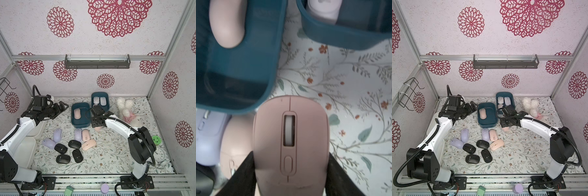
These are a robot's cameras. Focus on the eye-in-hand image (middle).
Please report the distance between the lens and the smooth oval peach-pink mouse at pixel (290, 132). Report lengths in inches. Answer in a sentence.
From where the picture was taken, the smooth oval peach-pink mouse at pixel (290, 132) is about 3.4 in away.

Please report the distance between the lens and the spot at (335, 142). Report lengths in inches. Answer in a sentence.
From where the picture was taken, the spot at (335, 142) is about 7.9 in away.

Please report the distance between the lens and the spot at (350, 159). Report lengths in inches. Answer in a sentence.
From where the picture was taken, the spot at (350, 159) is about 7.8 in away.

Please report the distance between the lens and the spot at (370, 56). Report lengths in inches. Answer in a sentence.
From where the picture was taken, the spot at (370, 56) is about 8.1 in away.

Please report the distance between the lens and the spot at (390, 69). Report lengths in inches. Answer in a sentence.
From where the picture was taken, the spot at (390, 69) is about 8.0 in away.

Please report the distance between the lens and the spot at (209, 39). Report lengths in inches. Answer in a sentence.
From where the picture was taken, the spot at (209, 39) is about 8.2 in away.

